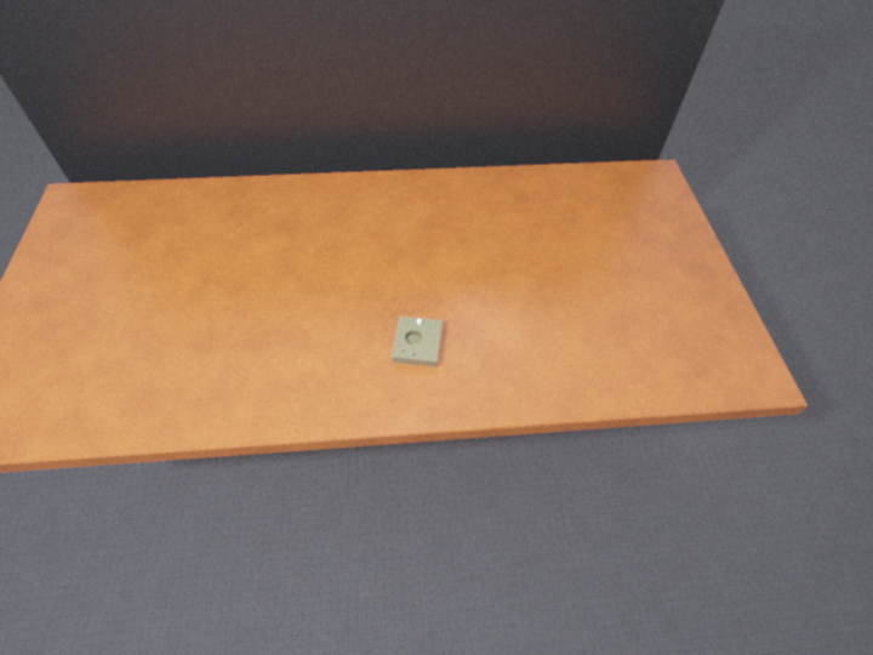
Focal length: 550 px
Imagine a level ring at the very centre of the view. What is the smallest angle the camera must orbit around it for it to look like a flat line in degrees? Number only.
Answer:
54
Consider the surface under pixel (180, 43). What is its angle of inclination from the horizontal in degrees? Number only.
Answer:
90
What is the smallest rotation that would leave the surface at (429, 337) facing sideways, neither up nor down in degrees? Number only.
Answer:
90
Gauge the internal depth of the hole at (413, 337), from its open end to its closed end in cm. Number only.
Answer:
1.2
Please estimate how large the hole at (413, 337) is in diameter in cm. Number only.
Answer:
2.7
